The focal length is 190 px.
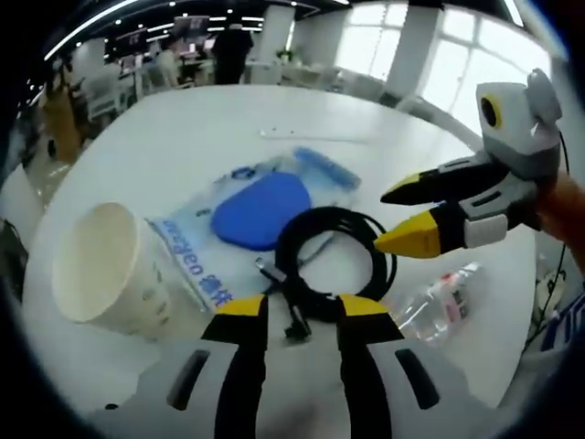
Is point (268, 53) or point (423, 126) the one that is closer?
point (423, 126)

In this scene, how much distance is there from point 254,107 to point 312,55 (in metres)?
5.376

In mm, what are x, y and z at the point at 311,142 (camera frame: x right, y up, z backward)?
(20, 131, -338)

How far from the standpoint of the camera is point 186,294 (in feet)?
0.399

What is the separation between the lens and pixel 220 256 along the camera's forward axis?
143 millimetres

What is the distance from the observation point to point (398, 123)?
683 millimetres

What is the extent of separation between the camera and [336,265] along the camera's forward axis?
0.552ft

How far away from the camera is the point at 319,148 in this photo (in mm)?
326

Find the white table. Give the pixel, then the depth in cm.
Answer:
(201, 128), 31.9 cm

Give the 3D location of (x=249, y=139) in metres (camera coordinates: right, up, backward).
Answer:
(-0.088, 0.127, -0.307)

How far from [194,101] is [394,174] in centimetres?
59.3

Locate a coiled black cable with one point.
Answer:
[334,262]

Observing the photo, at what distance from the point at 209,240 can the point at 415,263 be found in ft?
0.691

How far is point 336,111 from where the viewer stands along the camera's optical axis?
56.1 cm

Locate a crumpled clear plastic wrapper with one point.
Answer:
(439, 306)

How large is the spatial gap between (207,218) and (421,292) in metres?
0.186

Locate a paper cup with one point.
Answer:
(105, 266)

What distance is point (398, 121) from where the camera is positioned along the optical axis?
0.736 m

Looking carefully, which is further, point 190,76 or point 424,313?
point 190,76

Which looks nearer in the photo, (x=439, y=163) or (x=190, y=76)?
(x=439, y=163)

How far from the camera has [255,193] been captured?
0.193m
